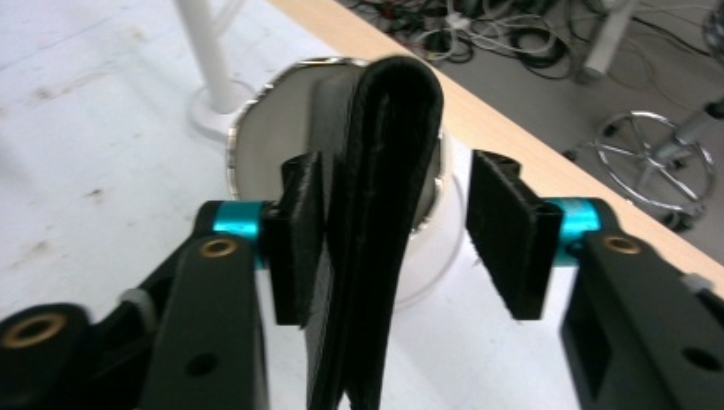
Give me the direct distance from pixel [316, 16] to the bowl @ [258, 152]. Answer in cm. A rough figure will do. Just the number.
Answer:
27
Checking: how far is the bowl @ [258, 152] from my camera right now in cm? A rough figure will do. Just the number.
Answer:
24
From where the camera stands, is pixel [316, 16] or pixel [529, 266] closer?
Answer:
pixel [529, 266]
